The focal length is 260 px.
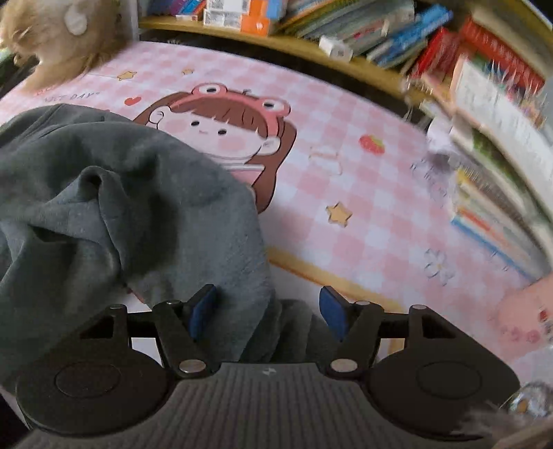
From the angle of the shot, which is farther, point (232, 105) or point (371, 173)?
point (232, 105)

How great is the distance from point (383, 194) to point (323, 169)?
0.068 meters

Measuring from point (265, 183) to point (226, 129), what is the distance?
0.100 metres

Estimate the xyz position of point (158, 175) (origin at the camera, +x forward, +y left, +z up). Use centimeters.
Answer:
(17.7, 8.2, 4.1)

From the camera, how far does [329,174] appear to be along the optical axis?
25.5 centimetres

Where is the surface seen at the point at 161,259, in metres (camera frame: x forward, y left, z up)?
(0.160, 0.071, -0.019)

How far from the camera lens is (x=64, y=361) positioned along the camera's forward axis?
0.046 metres

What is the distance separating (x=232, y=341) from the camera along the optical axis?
0.408 feet

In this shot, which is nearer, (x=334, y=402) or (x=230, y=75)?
(x=334, y=402)

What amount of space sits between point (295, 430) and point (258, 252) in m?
0.116

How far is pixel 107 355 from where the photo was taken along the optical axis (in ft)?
0.175

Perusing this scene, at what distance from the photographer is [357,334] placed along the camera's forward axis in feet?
0.226

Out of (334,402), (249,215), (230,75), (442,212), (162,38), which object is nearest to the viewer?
(334,402)

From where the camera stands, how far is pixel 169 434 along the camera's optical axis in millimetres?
34

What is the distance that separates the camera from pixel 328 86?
36.6 centimetres

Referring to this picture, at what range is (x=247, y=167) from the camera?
25.9 cm

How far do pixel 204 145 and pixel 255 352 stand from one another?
0.227 m

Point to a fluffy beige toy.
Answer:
(57, 37)

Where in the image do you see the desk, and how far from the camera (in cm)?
(373, 214), 22.9 cm
